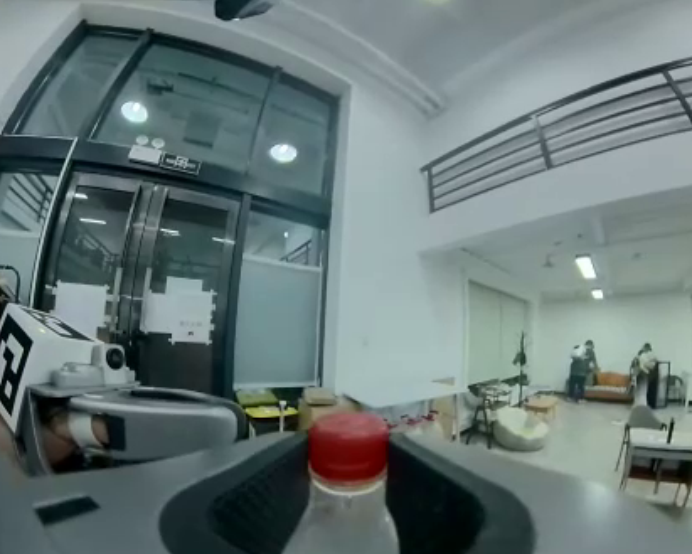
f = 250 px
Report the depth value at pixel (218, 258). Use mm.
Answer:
2186 millimeters.
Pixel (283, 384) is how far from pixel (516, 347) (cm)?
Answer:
534.3 centimeters.
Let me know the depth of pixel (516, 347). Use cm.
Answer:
504.0 centimeters.
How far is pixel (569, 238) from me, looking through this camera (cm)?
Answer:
277.0 centimeters.
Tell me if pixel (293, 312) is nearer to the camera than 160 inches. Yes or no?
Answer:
Yes.
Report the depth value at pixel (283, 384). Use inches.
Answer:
92.9 inches.
